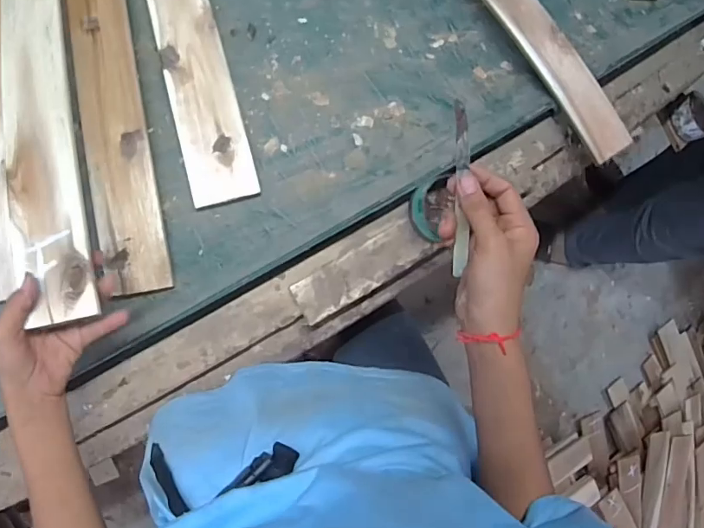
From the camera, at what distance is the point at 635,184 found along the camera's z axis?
1617mm

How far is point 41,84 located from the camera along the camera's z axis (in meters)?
0.427

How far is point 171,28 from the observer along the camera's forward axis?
0.545 metres

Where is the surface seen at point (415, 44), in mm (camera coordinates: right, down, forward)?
(88, -262, 611)

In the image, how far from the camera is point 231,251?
53.4cm

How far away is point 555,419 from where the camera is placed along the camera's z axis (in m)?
1.509

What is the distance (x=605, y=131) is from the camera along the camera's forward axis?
576 mm

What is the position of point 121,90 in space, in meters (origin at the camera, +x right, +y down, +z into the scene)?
(-0.241, -0.192, 0.519)

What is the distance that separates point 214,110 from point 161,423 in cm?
33.7

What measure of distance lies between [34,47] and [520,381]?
1.752ft

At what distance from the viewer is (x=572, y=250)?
1482mm

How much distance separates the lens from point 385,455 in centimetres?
40.8

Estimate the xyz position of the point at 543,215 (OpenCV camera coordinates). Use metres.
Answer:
(0.534, -0.129, 1.407)

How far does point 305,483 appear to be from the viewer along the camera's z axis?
352 mm
